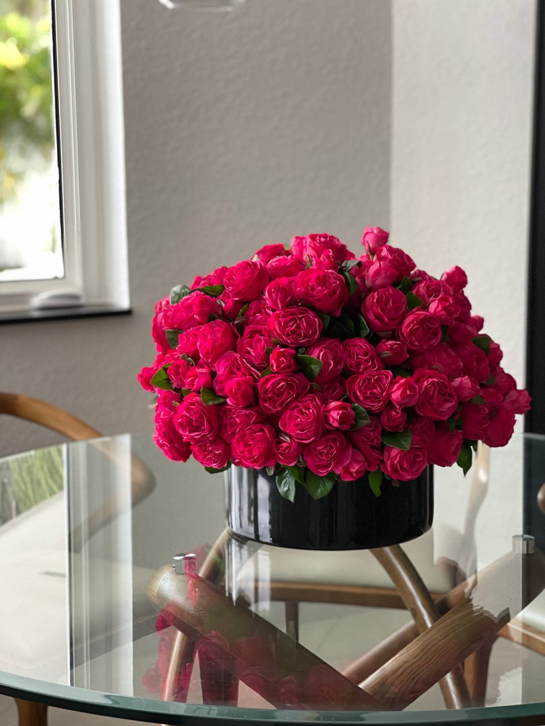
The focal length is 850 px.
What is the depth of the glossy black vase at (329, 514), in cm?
106.7
